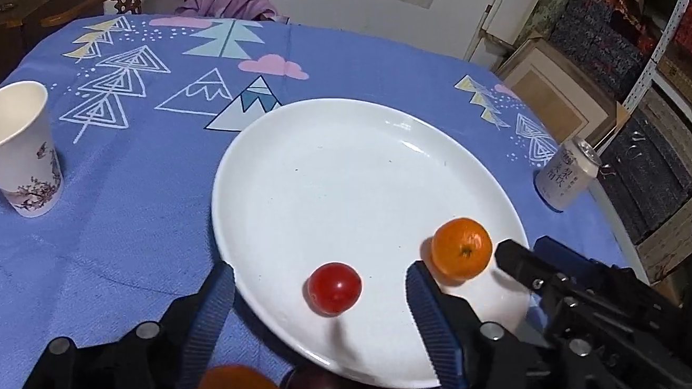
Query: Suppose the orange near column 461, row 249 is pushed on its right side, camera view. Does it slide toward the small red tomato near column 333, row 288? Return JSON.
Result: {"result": "yes"}
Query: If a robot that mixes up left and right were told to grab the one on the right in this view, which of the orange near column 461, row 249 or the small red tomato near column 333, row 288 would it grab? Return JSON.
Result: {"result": "the small red tomato"}
